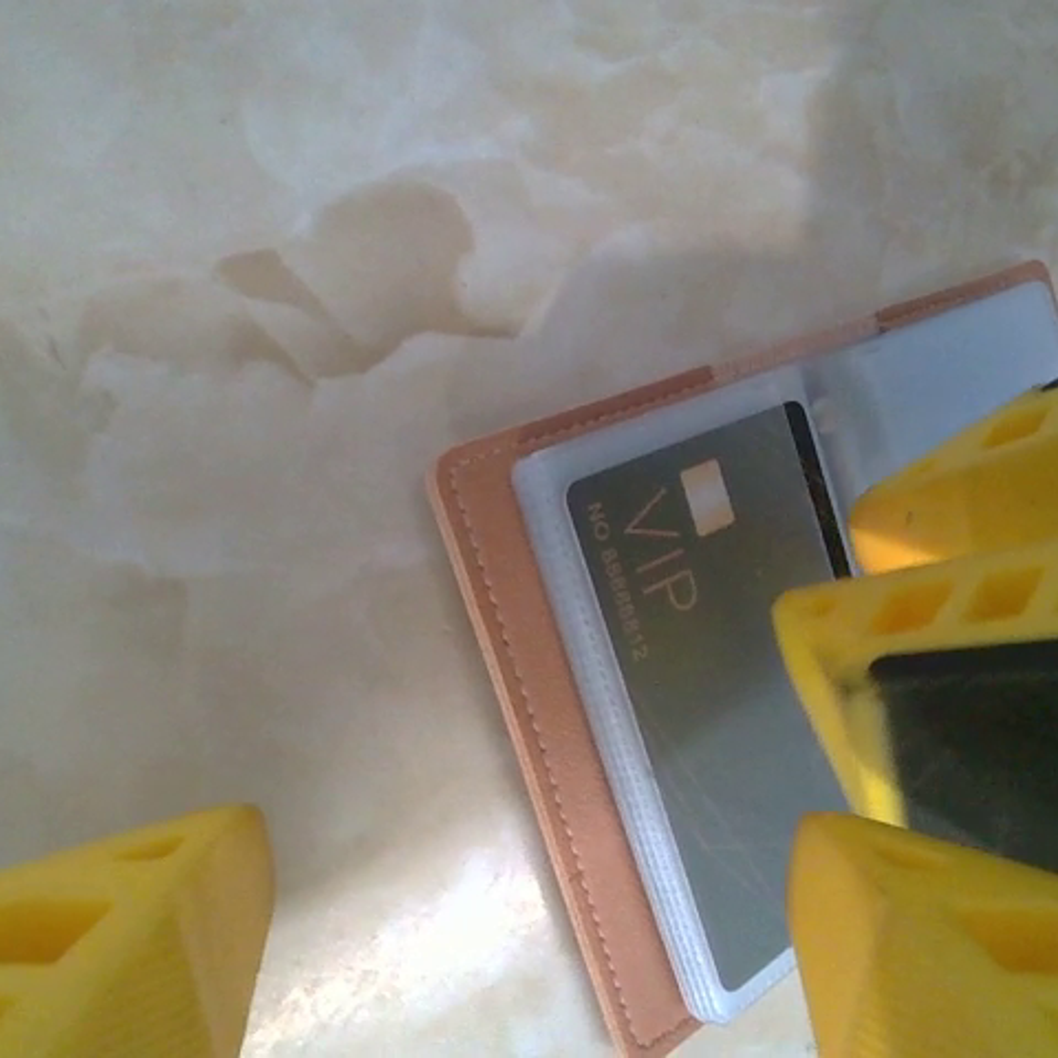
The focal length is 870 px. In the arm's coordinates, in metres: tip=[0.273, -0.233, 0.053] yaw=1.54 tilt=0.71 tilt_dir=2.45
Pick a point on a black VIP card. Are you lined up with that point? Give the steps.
Black VIP card: at (697, 530)
Spot straight below the gripper: (403, 786)
Error right in the image ≈ 0.043 m
Error up in the image ≈ 0.039 m
Image right, in the arm's axes = (cos(yaw), sin(yaw)) = (cos(1.54), sin(1.54)) = (0.031, 1.000)
Image up, in the arm's axes = (-sin(yaw), cos(yaw)) = (-1.000, 0.031)
Move = error right · image right + error up · image up = 0.043 · (0.031, 1.000) + 0.039 · (-1.000, 0.031) = (-0.038, 0.044) m
Target = tip + move = (0.273, -0.233) + (-0.038, 0.044) = (0.235, -0.189) m
Distance to move = √((-0.038)² + 0.044²) = 0.058 m
Lined up (within 0.02 m)? 0.058 ≥ 0.02, so no
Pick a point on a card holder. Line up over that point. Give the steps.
Card holder: at (472, 479)
Spot straight below the gripper: (403, 786)
Error right in the image ≈ 0.008 m
Error up in the image ≈ 0.046 m
Image right, in the arm's axes = (cos(yaw), sin(yaw)) = (cos(1.54), sin(1.54)) = (0.031, 1.000)
Image up, in the arm's axes = (-sin(yaw), cos(yaw)) = (-1.000, 0.031)
Move = error right · image right + error up · image up = 0.008 · (0.031, 1.000) + 0.046 · (-1.000, 0.031) = (-0.046, 0.009) m
Target = tip + move = (0.273, -0.233) + (-0.046, 0.009) = (0.227, -0.224) m
Distance to move = √((-0.046)² + 0.009²) = 0.047 m
Lined up to begin with (within 0.02 m)? 0.047 ≥ 0.02, so no
